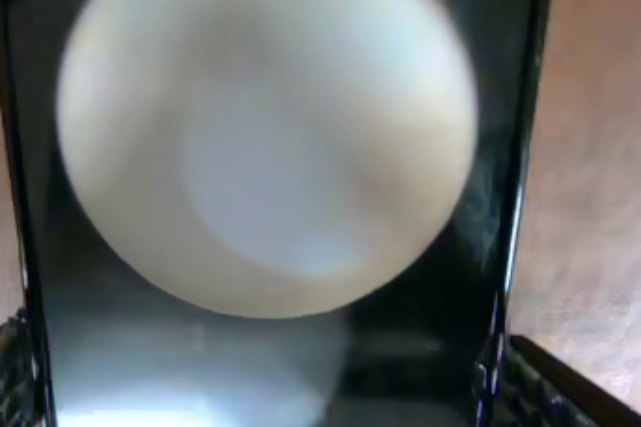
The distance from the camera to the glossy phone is 0.088m.
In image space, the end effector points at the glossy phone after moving up.
